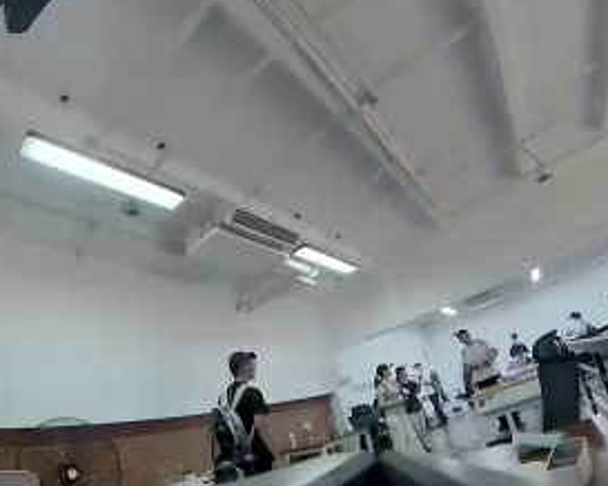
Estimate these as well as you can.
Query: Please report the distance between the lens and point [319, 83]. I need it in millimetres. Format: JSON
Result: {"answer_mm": 2567}
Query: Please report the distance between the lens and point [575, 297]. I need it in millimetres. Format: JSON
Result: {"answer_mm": 4609}
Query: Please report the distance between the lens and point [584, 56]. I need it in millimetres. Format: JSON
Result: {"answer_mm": 2748}
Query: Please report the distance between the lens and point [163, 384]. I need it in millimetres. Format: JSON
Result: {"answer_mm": 3370}
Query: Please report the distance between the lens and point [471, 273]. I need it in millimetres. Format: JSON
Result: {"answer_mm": 4476}
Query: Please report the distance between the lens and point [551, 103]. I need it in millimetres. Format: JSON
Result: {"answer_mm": 3317}
